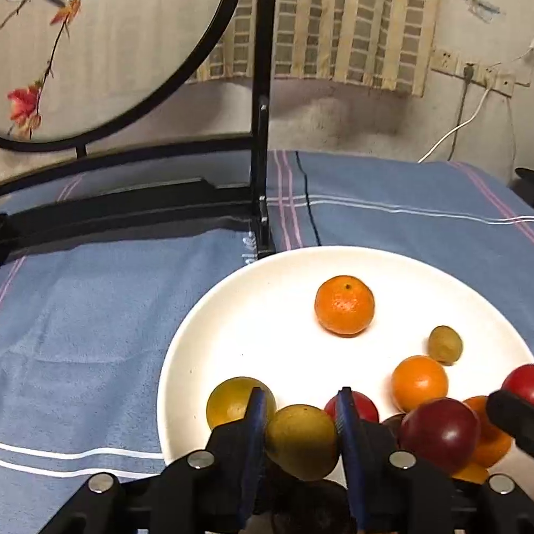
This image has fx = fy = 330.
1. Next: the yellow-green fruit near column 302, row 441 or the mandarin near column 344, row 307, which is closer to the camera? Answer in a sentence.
The yellow-green fruit is the nearer one.
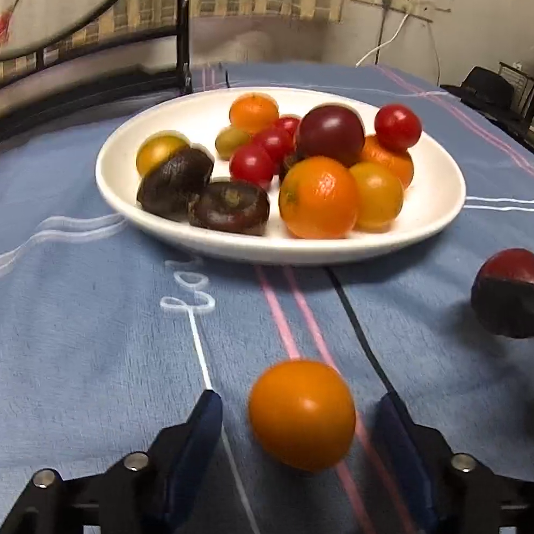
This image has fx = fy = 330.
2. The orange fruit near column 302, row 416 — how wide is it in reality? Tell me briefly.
About 34 mm.
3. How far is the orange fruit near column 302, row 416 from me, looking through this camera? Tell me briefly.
Close to 93 mm.
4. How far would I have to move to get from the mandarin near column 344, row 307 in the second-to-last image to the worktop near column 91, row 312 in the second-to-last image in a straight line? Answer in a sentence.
That's roughly 209 mm.
